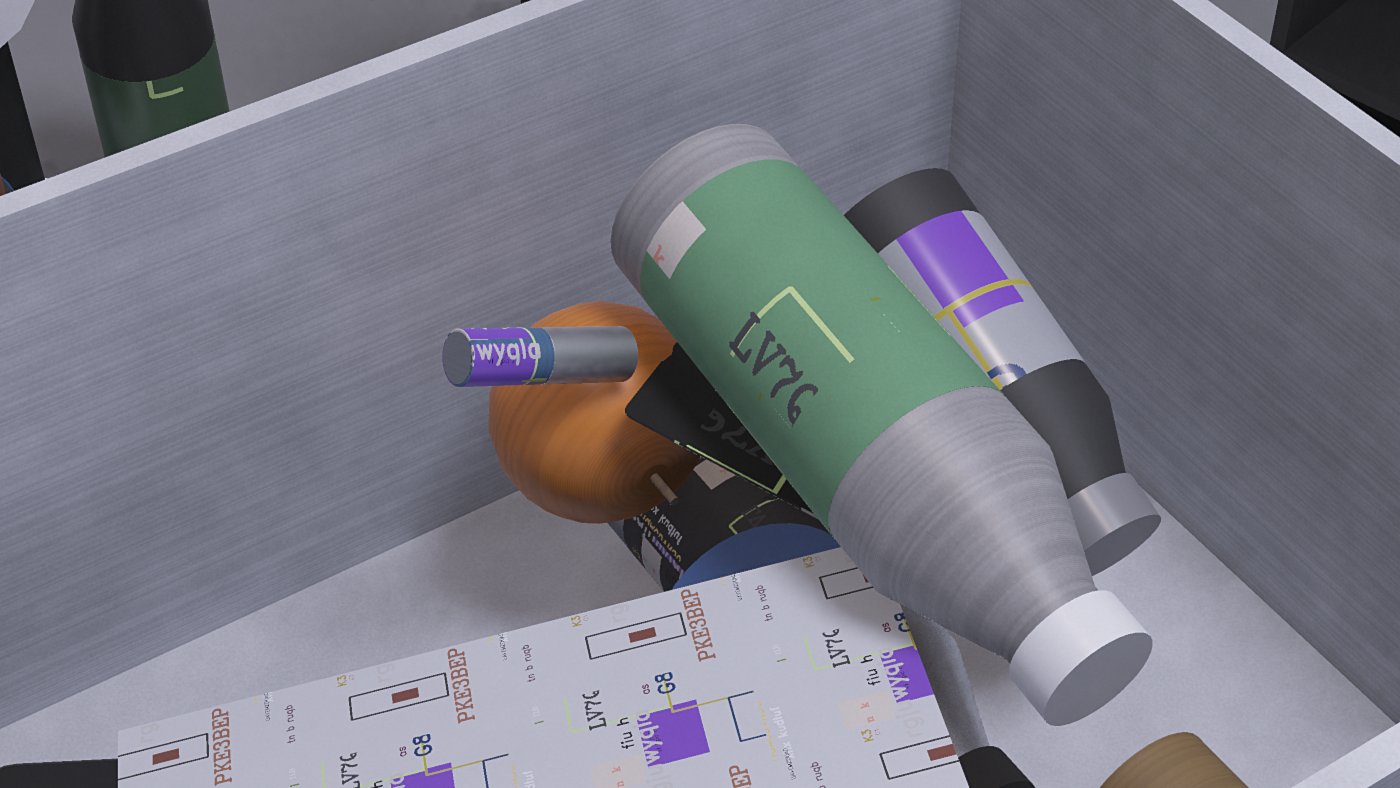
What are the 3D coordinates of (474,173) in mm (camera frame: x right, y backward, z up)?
(-60, -617, 59)

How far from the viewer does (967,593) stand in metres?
0.519

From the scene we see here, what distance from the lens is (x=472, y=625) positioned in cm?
66.8

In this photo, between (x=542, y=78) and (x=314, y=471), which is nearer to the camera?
(x=542, y=78)

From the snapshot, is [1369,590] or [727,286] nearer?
[727,286]

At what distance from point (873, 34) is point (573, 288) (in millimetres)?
114

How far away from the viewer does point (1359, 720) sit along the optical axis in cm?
64.0

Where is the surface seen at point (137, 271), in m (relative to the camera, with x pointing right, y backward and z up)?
(-0.139, -0.574, 0.030)

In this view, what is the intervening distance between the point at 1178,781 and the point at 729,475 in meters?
0.147

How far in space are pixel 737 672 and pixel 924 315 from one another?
96 mm

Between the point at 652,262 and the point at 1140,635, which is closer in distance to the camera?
the point at 1140,635

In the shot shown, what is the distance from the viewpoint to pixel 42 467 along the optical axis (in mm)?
595

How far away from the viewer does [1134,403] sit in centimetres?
68.9

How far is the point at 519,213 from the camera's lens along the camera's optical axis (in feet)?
2.084

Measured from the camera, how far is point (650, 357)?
604 millimetres

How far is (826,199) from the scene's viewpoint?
583 millimetres

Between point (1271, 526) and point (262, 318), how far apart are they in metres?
0.285
